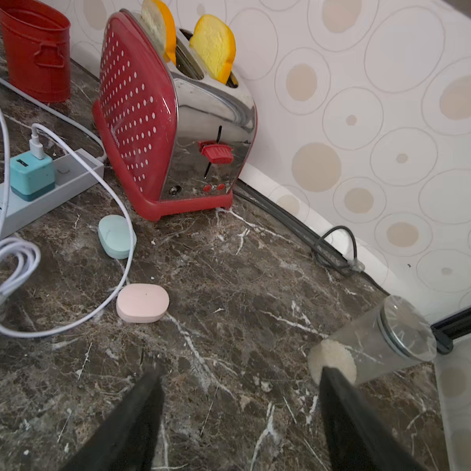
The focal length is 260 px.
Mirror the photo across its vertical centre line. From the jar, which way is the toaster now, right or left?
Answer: right
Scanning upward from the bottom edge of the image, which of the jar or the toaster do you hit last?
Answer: the toaster
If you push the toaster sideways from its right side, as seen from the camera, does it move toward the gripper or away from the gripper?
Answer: away from the gripper
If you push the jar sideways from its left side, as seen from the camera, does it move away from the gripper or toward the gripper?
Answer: away from the gripper
